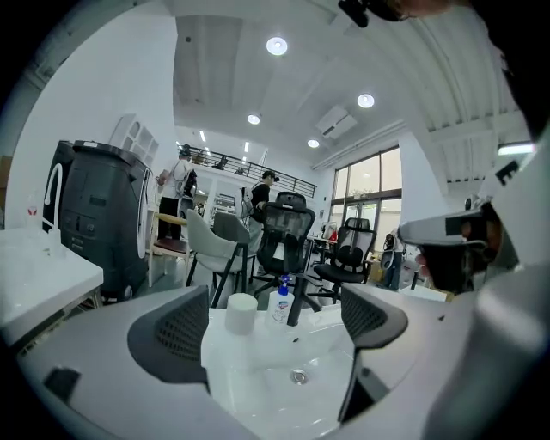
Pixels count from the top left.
cup visible? Return a boolean. -> True
